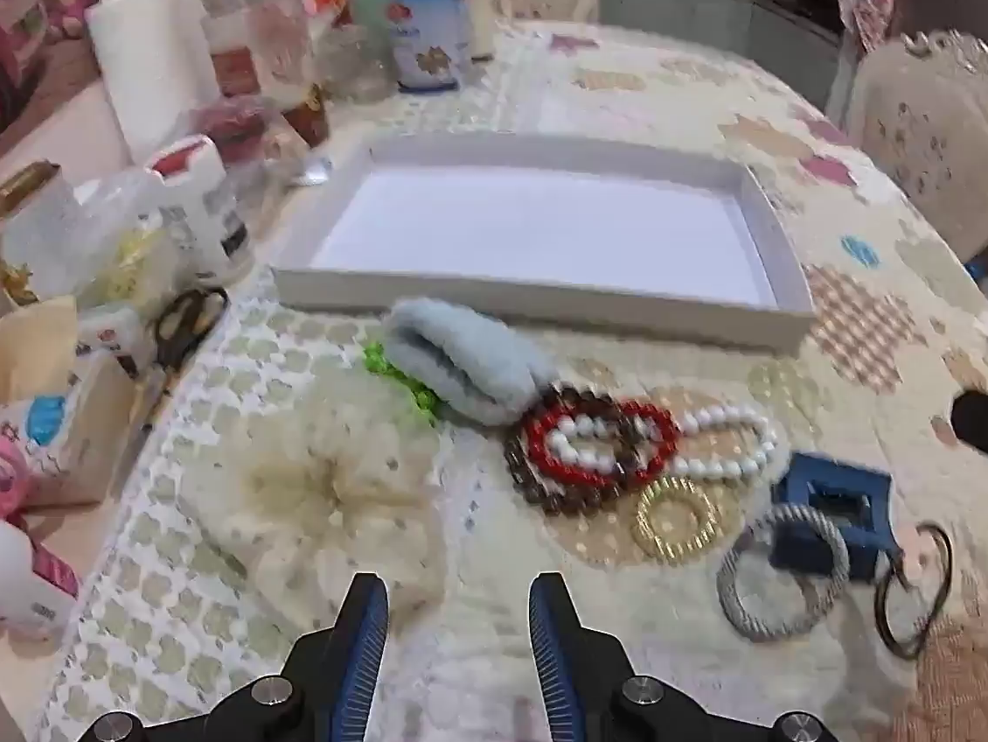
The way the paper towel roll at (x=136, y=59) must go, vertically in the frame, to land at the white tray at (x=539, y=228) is down.
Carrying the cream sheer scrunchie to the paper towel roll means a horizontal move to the left in the frame.
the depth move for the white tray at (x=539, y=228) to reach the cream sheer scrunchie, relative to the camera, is closer
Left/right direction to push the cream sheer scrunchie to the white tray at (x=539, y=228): right.
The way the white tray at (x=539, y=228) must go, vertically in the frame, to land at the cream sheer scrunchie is down.
